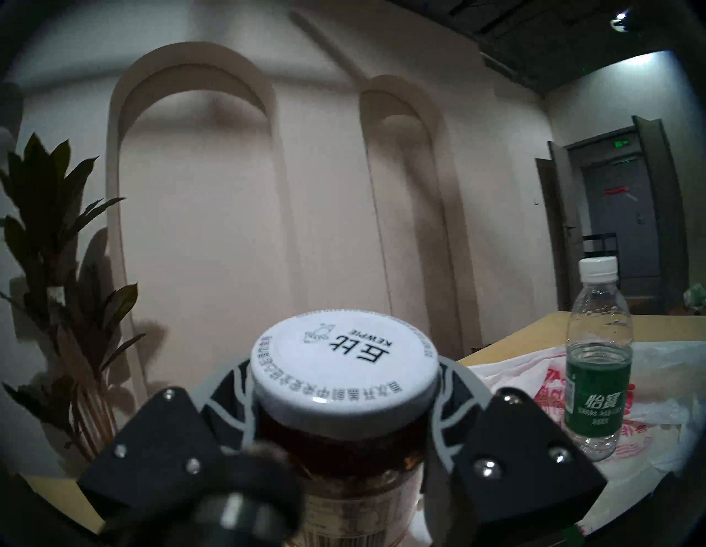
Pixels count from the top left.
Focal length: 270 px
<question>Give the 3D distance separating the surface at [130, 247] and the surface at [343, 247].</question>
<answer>About 1.04 m, straight-line.</answer>
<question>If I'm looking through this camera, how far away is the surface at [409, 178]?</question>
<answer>I'd say 1.96 m.</answer>
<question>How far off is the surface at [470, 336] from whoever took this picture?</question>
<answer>2.01 m or so.</answer>
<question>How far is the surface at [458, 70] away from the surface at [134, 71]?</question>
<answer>roughly 2.43 m</answer>
